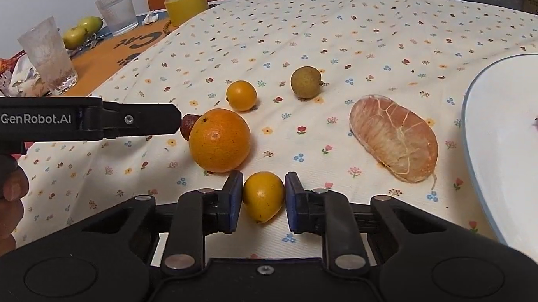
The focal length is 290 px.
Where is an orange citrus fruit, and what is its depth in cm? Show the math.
Pixel: (219, 142)
Opposite edges: (219, 108), (219, 172)
Apparent span = 172 - 108 = 64 px
Actual span ≈ 4.2 cm
Distance = focal length × actual span / apparent span = 290 × 4.2 / 64 = 19.0 cm
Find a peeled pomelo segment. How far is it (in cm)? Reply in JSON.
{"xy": [398, 139], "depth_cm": 16.2}
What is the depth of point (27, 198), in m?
0.213
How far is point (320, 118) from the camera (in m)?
0.216
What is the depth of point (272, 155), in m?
0.198
